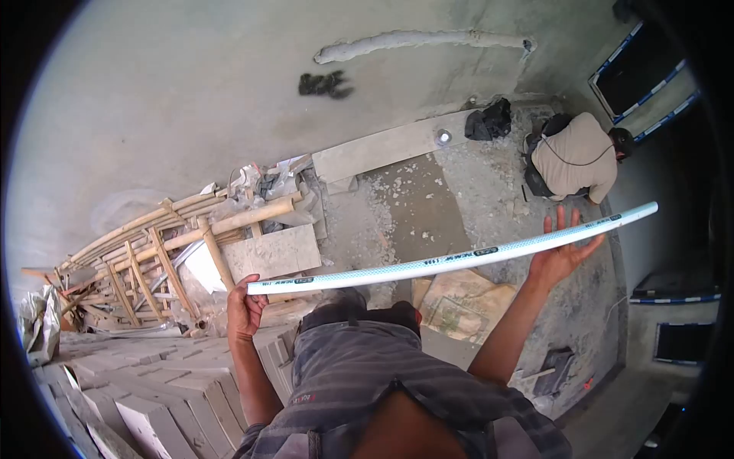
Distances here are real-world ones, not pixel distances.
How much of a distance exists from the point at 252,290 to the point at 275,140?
3.150ft

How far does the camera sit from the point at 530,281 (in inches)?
13.55

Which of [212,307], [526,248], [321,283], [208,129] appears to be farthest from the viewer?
[212,307]

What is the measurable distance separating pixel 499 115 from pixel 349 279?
142.6cm

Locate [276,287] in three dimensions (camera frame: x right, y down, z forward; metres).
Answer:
(-0.173, 0.103, 0.414)

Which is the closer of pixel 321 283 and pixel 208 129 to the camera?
pixel 321 283

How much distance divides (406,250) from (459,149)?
28.92 inches

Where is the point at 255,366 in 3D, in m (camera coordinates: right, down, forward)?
(-0.227, 0.271, 0.384)

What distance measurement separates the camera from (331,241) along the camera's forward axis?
4.792 feet

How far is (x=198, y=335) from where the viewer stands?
1149 mm

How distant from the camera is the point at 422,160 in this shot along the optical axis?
1386 millimetres

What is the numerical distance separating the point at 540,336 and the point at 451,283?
753 mm

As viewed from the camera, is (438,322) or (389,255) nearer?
(438,322)

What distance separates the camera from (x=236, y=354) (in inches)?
14.72

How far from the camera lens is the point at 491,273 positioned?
1243 mm

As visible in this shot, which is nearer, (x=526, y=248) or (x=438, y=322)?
(x=526, y=248)

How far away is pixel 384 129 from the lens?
1.390 meters

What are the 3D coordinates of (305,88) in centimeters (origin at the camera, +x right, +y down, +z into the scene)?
(-26.5, -62.2, 84.7)

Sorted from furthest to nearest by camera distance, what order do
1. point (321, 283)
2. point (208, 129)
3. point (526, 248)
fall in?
point (208, 129)
point (321, 283)
point (526, 248)

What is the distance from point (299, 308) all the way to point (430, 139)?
1296 mm

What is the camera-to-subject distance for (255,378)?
367 millimetres

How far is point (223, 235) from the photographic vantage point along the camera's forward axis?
1.153 metres

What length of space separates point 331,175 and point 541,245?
47.60 inches
